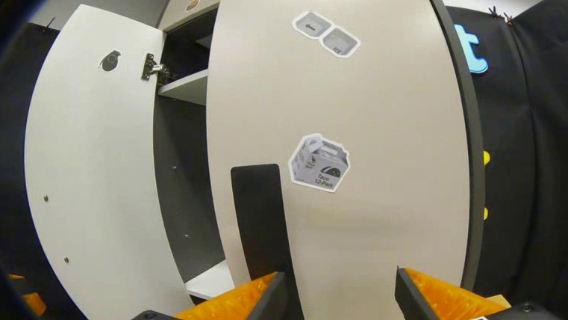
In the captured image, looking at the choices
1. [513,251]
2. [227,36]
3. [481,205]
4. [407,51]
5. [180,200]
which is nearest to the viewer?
[481,205]

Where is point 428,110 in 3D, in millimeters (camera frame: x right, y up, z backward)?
(151, 63, -218)

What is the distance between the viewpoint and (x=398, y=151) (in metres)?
0.228

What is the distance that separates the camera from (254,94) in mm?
272

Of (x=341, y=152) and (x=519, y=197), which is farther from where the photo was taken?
(x=519, y=197)

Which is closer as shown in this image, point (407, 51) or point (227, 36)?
point (407, 51)

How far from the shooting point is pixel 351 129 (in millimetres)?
243

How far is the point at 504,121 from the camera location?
2.135 feet

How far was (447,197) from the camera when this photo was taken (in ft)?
0.692

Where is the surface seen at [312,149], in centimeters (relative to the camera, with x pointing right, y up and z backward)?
(3.0, 1.3, -25.5)

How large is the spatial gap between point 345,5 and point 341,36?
0.198ft

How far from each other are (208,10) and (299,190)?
413mm

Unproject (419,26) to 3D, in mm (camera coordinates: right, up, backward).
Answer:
(154, 190, -216)

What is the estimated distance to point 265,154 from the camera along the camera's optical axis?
10.58 inches

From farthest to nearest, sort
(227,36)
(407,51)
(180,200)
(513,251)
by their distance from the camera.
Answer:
(513,251) → (180,200) → (227,36) → (407,51)

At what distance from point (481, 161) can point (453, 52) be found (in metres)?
0.149

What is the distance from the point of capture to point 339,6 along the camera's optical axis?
0.804ft

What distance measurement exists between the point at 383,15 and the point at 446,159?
21.6 cm

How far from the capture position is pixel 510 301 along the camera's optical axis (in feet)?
1.890

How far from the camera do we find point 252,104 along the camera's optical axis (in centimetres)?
27.3

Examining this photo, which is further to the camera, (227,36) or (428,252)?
(227,36)

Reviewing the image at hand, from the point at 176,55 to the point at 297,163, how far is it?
1.345 ft

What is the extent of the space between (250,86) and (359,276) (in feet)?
0.937
